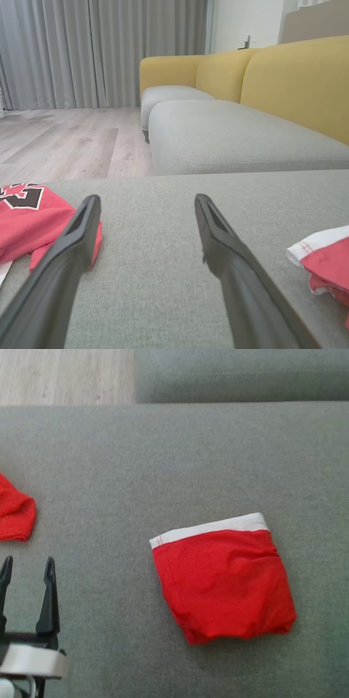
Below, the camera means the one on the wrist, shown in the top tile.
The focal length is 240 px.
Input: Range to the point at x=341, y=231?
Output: 23.0 centimetres.
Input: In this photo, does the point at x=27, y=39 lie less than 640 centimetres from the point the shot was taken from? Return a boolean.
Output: True
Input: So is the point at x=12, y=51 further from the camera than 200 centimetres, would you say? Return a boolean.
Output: True
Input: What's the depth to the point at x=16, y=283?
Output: 20.7 centimetres.
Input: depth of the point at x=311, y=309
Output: 19.9 centimetres.
